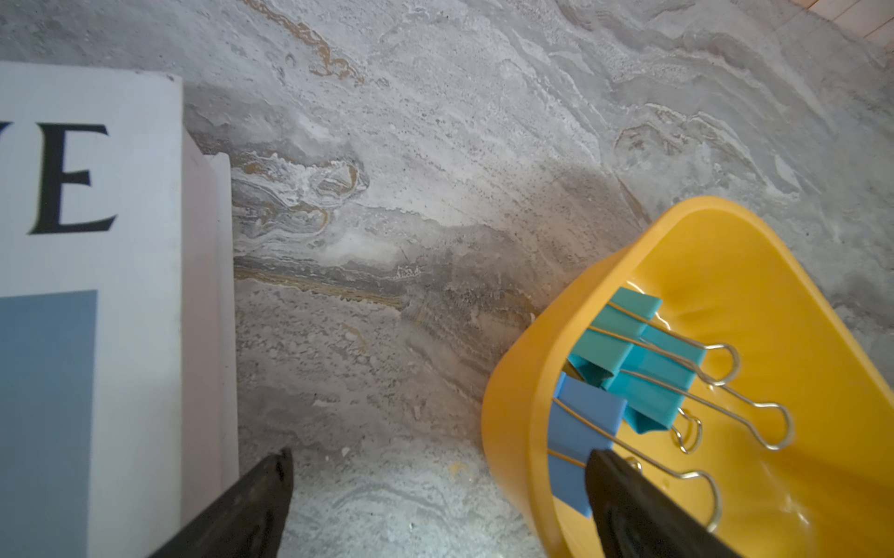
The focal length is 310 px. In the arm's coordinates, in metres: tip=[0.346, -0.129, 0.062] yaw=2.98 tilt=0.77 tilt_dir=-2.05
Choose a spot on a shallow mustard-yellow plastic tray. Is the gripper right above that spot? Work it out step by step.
Shallow mustard-yellow plastic tray: at (808, 498)
Going straight down, the gripper lands at: (410, 429)
Error right in the image ≈ 0.226 m
Error up in the image ≈ -0.043 m
Image right, in the arm's axes = (cos(yaw), sin(yaw)) = (cos(2.98), sin(2.98)) = (-0.987, 0.161)
Image up, in the arm's axes = (-sin(yaw), cos(yaw)) = (-0.161, -0.987)
Move = error right * image right + error up * image up = 0.226 * (-0.987, 0.161) + (-0.043) * (-0.161, -0.987) = (-0.216, 0.079) m
Target = tip + move = (0.346, -0.129) + (-0.216, 0.079) = (0.130, -0.050) m
Distance to move = sqrt((-0.216)^2 + 0.079^2) = 0.230 m
Lined up (within 0.02 m)? 0.230 >= 0.02, so no
